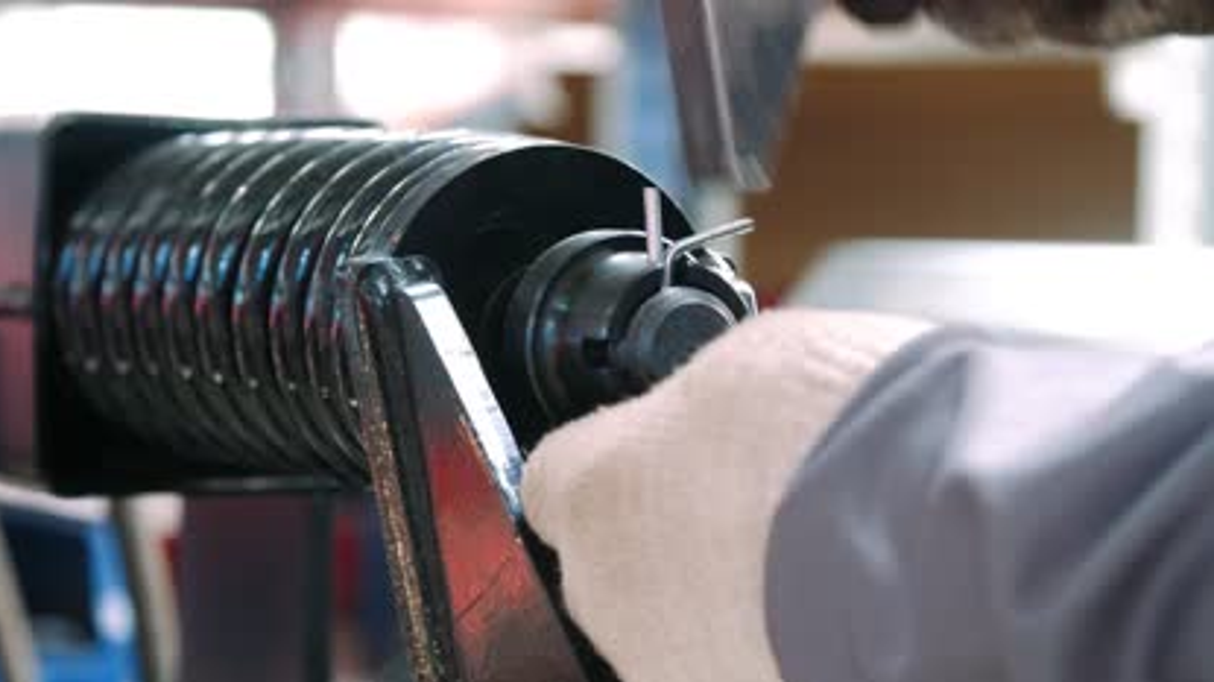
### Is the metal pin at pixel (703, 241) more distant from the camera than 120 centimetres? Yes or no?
no

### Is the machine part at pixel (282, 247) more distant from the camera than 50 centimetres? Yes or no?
yes

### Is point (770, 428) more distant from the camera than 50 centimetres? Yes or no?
yes

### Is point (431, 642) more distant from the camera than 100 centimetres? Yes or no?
no

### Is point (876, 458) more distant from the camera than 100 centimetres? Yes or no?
no

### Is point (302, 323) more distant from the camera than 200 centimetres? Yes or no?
no

